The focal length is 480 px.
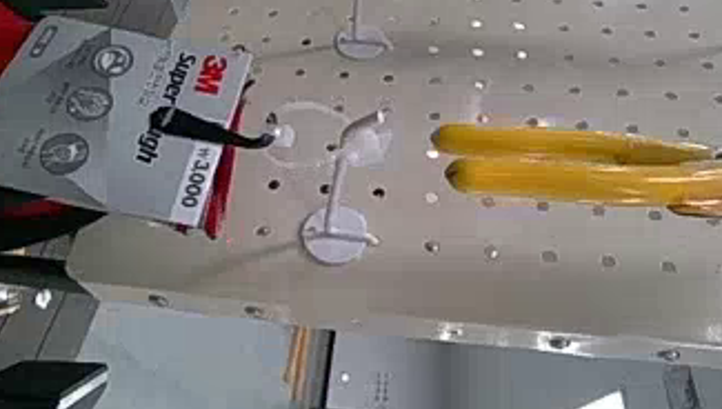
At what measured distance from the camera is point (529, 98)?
0.295 meters

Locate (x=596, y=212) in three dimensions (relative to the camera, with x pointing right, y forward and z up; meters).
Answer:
(0.123, 0.255, -0.004)

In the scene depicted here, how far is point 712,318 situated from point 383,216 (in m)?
0.159

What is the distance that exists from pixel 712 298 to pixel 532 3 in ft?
0.731

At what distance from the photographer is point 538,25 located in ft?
1.083

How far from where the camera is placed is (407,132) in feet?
0.923

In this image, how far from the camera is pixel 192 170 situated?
156mm

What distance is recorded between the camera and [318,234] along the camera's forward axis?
0.243m

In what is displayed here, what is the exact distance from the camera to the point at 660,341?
0.223 m

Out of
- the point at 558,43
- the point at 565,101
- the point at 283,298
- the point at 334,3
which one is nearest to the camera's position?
the point at 283,298

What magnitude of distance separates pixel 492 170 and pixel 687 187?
0.192 ft

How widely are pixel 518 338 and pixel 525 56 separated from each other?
184 mm

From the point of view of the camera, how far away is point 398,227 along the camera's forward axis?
0.250m

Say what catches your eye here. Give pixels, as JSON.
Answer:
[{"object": "glove card", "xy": [105, 118]}]

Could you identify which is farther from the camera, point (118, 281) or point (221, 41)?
point (221, 41)

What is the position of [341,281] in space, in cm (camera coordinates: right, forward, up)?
(-1.0, 23.4, -3.7)

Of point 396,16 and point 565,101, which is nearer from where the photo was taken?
point 565,101

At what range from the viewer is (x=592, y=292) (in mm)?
233
